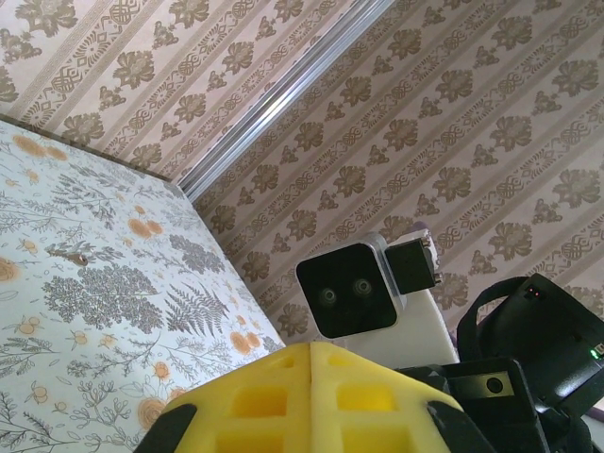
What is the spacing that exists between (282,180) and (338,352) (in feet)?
2.418

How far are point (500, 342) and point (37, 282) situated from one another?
1.333ft

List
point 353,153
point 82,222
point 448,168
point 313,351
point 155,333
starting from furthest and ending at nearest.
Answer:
point 353,153, point 448,168, point 82,222, point 155,333, point 313,351

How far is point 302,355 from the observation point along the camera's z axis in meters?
0.083

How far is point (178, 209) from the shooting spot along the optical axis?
746 millimetres

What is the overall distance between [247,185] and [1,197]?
0.485 metres

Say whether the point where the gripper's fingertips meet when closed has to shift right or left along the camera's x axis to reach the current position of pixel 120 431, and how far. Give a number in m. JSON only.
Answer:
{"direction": "left", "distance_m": 0.164}

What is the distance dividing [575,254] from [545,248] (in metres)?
0.042

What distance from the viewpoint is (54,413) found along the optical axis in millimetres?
288

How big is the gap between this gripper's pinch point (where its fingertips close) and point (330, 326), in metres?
0.082

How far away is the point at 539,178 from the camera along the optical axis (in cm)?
62.9

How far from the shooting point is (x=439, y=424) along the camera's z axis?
0.057 m

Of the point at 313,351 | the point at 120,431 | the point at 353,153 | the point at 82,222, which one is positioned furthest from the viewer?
the point at 353,153

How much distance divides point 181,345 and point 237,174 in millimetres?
477

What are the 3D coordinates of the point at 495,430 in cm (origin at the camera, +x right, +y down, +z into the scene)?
(7.5, 8.0, 14.3)

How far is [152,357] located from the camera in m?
0.410

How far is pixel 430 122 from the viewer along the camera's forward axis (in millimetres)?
710

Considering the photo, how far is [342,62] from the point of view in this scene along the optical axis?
797 millimetres

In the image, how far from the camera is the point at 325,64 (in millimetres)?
804

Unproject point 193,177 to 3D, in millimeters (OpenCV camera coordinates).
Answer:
(-260, -115, 857)

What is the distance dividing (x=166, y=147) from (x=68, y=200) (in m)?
0.303

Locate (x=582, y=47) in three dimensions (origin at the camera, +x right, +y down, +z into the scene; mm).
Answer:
(483, -313, 635)

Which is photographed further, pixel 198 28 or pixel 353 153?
pixel 353 153

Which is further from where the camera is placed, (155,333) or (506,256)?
(506,256)

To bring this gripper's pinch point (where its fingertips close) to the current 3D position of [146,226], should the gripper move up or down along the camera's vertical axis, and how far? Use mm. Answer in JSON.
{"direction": "up", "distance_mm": 36}

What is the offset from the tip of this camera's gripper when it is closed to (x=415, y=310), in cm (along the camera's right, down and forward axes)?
(4.8, 0.3, 7.1)
